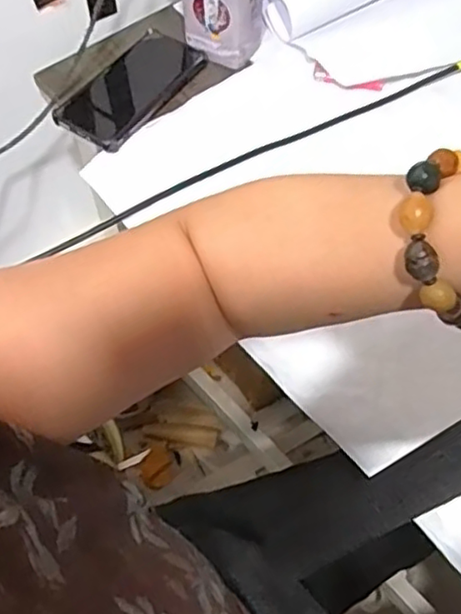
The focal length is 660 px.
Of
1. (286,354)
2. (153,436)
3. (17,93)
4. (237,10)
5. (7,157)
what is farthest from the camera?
(153,436)

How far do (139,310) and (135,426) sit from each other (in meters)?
0.996

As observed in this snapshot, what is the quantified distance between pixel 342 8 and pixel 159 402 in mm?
800

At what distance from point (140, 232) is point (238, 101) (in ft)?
1.334

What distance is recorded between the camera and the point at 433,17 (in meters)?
0.756

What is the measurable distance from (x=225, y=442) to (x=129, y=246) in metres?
0.962

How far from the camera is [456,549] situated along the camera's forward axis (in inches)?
19.06

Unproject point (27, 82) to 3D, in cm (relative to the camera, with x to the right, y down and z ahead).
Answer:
(-21.9, -24.3, 71.6)

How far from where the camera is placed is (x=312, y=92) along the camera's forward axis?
0.700 metres

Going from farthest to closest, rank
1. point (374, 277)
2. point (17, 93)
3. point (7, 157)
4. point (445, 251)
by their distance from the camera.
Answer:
point (7, 157) → point (17, 93) → point (374, 277) → point (445, 251)

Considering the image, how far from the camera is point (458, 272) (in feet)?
0.837

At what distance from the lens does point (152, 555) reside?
30.6 centimetres

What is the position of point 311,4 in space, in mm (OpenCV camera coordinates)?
(91, -342, 731)

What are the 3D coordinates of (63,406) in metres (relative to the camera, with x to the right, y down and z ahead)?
(-0.071, 0.043, 0.287)

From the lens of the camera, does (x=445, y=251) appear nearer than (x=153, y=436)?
Yes

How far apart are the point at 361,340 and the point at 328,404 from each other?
0.059 metres

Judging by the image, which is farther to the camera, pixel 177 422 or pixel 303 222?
pixel 177 422

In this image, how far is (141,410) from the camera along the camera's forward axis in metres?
1.285

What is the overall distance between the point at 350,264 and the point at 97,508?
0.494 ft

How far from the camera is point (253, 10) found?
2.218 ft

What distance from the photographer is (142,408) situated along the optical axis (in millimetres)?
1285

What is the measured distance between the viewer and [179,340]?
32.4 centimetres

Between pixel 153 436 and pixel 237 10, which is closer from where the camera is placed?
pixel 237 10
